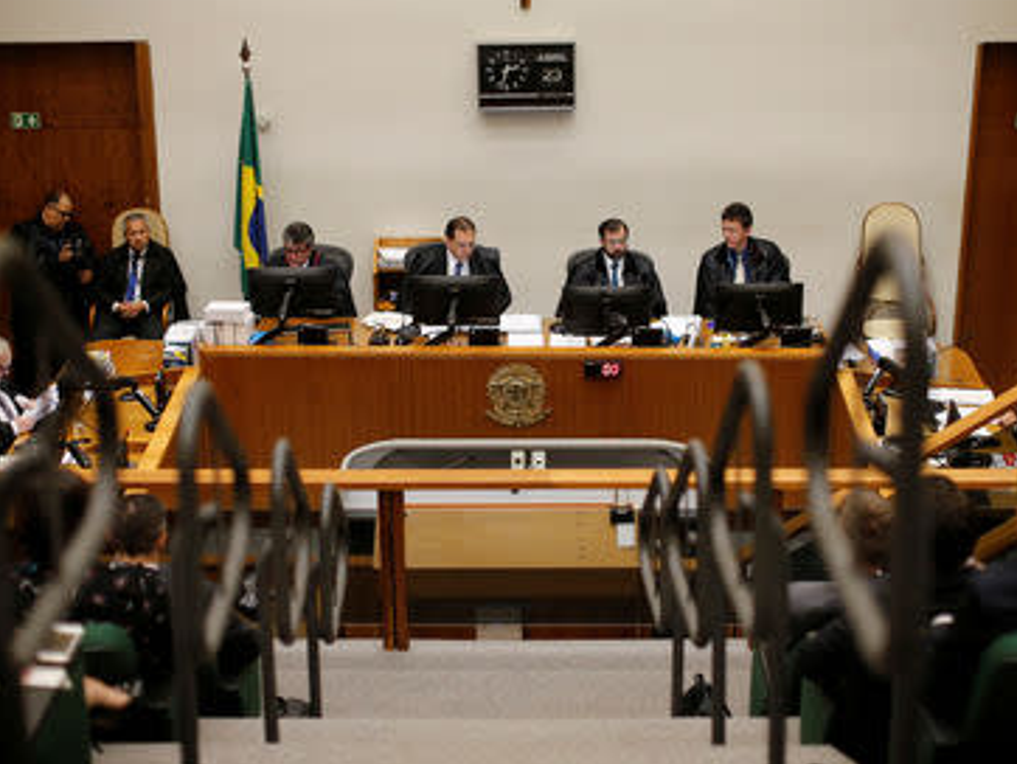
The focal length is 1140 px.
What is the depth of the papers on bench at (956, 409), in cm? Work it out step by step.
Edges: (931, 409), (995, 395)
Actual size across the view ≈ 30.3 cm
Size in the image = √((995 − 931)² + (409 − 395)²) = 66 px
Depth = focal length × actual size / size in the image = 1140 × 30.3 / 66 = 523.4 cm
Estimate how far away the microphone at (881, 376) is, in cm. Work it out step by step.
Edges: (886, 356), (870, 396)
Actual size across the view ≈ 20.1 cm
Size in the image = √((886 − 870)² + (396 − 356)²) = 43 px
Depth = focal length × actual size / size in the image = 1140 × 20.1 / 43 = 532.9 cm
